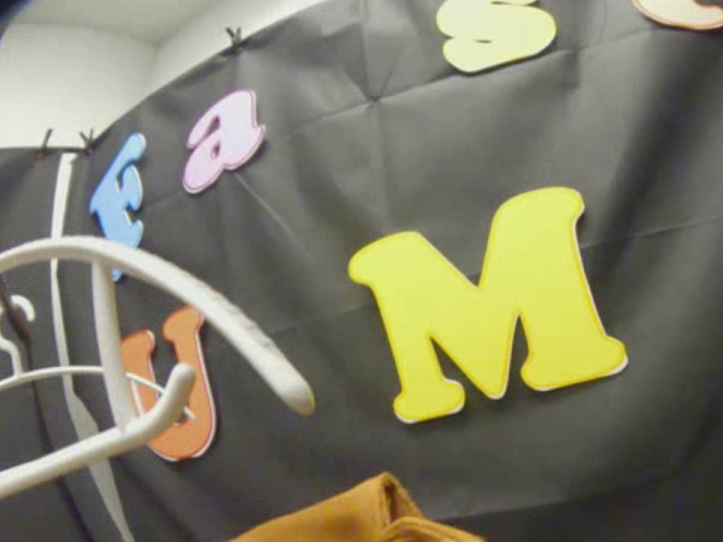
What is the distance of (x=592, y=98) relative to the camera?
25.40 inches

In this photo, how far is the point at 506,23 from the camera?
73.7cm

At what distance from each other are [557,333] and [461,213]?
0.246m

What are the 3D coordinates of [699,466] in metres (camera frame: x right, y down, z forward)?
(0.462, 0.304, 0.493)

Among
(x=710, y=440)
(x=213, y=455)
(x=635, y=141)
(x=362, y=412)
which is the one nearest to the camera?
(x=710, y=440)

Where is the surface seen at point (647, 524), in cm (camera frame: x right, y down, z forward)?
(39.6, 41.9, 51.4)

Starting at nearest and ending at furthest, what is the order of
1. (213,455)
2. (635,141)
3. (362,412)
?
(635,141)
(362,412)
(213,455)

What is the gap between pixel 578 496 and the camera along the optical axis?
56.4cm

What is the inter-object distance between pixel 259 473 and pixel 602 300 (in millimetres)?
668

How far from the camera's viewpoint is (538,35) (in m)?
0.706

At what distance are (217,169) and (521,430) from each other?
2.547 feet

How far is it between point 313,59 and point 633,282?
2.545 ft

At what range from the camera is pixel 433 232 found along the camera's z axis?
718 mm

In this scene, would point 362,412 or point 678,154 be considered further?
point 362,412

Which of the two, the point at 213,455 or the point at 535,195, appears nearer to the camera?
the point at 535,195

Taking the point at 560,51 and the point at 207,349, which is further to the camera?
the point at 207,349

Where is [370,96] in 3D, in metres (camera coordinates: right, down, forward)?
(-0.015, -0.350, 0.818)

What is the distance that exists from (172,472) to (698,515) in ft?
3.258

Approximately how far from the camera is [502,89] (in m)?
0.714

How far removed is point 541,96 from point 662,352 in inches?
19.11

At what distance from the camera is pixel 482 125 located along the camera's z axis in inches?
28.16

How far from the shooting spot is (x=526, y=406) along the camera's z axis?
61.8 centimetres

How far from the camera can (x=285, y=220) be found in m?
0.829
